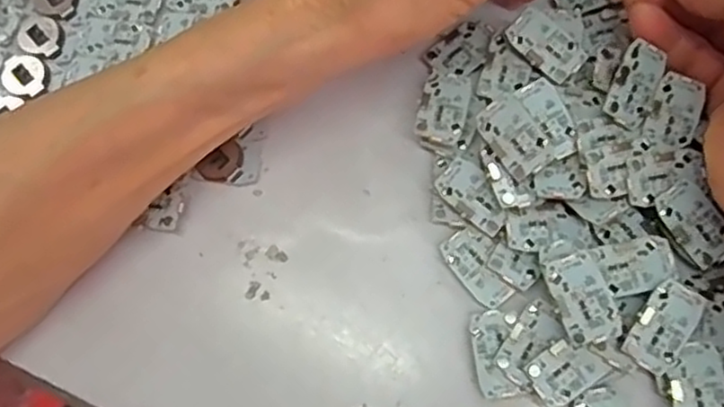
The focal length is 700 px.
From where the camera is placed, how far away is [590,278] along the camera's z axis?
0.747 feet

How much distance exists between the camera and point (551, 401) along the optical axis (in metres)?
0.229

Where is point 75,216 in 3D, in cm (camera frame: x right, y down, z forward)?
(-9.4, 0.4, 23.6)

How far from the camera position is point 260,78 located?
226 millimetres

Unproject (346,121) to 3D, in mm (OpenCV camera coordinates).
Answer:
(-6, -32, 274)

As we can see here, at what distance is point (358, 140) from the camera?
272 millimetres

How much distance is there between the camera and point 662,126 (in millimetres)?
243

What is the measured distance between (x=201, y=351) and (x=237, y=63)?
0.345 feet

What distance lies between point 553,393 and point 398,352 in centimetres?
5.5

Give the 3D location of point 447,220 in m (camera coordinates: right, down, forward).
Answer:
(0.032, 0.006, 0.255)

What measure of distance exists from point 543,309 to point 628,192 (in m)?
0.050

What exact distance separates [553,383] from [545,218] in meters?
0.057

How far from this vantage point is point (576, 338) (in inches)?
8.97

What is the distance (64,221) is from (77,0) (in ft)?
0.365

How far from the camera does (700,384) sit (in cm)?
22.5

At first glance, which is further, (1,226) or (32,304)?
(32,304)

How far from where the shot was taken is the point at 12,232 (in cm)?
22.8

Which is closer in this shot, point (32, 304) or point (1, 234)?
point (1, 234)

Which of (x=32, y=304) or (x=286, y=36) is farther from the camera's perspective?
(x=32, y=304)

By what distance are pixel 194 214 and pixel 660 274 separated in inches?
6.67

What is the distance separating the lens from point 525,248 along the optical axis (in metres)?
0.243
